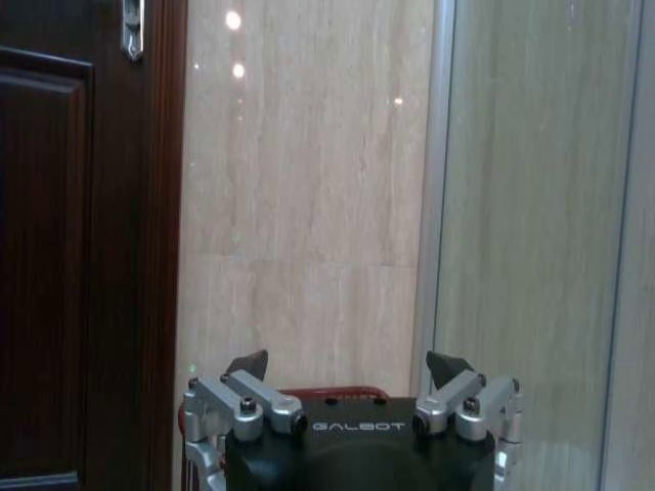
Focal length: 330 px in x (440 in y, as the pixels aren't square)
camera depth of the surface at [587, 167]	45.8 centimeters
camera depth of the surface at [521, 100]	57.8 centimeters
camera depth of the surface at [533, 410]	51.3 centimeters
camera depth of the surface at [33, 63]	66.1 centimeters
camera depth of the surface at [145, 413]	63.3 centimeters
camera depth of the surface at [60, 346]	69.6 centimeters
